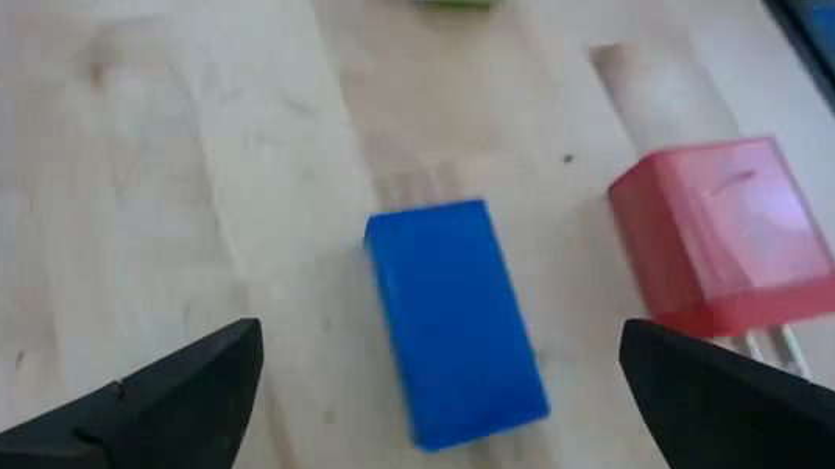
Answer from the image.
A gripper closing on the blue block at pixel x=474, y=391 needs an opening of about 31 millimetres.
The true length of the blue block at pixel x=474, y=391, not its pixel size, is 54 millimetres.
